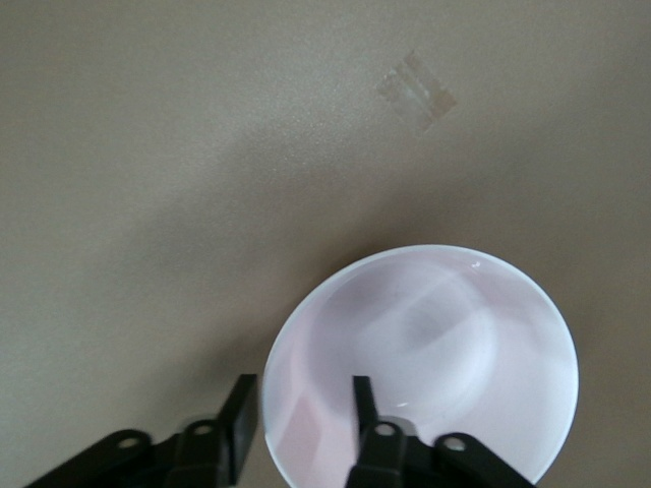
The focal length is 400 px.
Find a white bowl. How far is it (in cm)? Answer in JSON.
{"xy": [462, 345], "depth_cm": 17.6}
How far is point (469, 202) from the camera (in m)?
0.17
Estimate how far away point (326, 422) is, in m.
0.17
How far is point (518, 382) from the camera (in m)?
0.17
